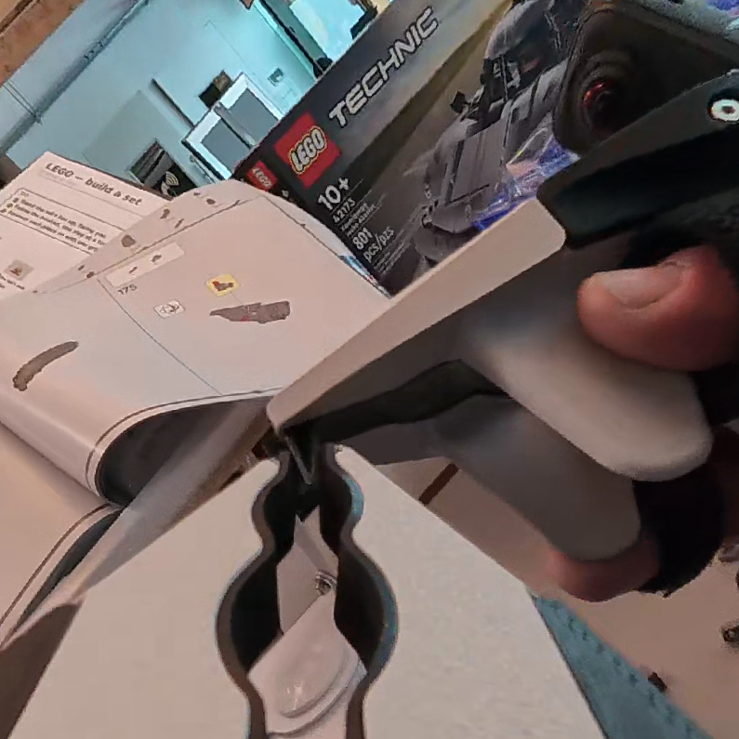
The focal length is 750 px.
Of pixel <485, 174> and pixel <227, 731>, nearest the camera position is pixel <227, 731>.
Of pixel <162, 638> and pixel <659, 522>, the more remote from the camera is pixel <659, 522>.
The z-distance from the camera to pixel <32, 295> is 49 cm.
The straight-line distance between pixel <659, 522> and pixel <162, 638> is 12 cm.
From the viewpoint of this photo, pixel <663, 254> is 15 cm away.
